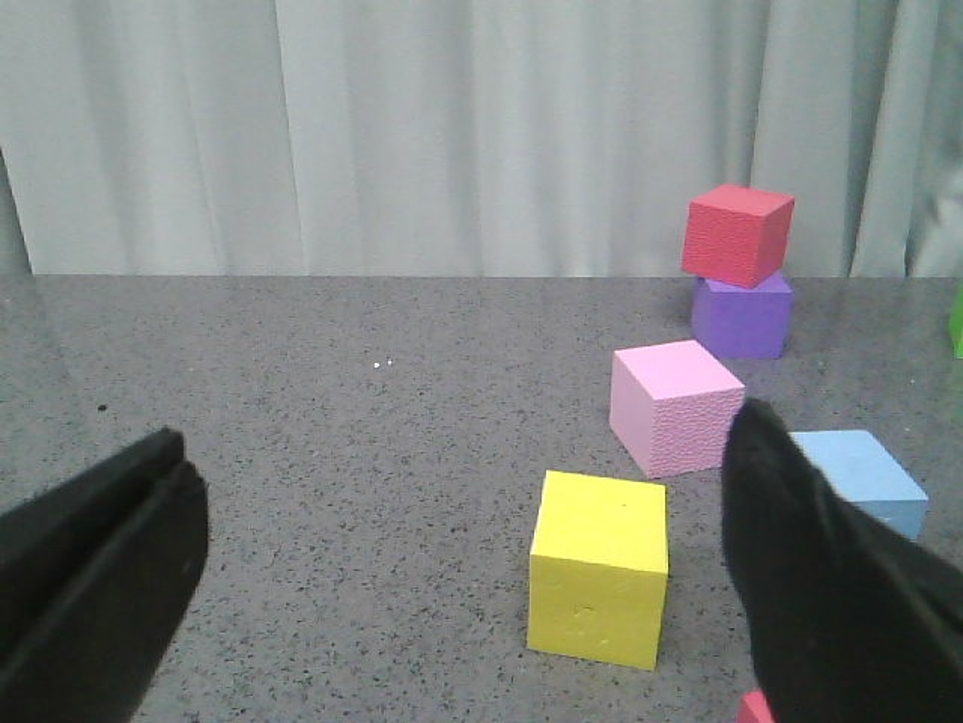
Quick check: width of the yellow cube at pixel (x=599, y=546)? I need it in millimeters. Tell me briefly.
The true width of the yellow cube at pixel (x=599, y=546) is 59 mm.
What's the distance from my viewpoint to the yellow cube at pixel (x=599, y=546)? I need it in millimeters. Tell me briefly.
The estimated depth of the yellow cube at pixel (x=599, y=546) from the camera is 330 mm.
